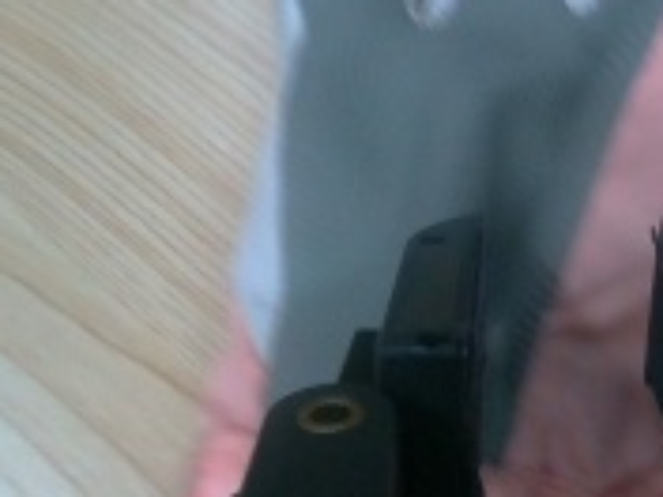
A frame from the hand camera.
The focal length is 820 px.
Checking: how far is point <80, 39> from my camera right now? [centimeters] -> 18.1
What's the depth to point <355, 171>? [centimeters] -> 15.2
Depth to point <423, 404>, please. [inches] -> 3.0
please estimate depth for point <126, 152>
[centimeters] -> 17.0
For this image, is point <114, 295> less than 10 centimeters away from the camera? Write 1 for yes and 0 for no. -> 0
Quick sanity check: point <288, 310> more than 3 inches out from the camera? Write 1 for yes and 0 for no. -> 1
